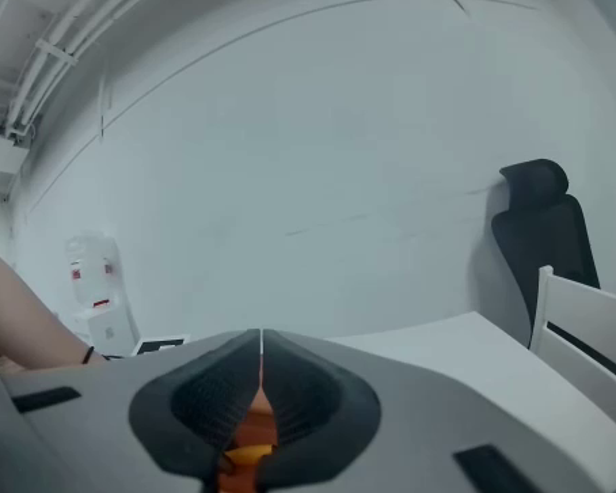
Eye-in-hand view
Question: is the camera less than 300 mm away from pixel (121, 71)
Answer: no

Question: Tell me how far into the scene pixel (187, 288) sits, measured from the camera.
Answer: 882 mm

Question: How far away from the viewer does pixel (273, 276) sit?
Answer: 816 mm

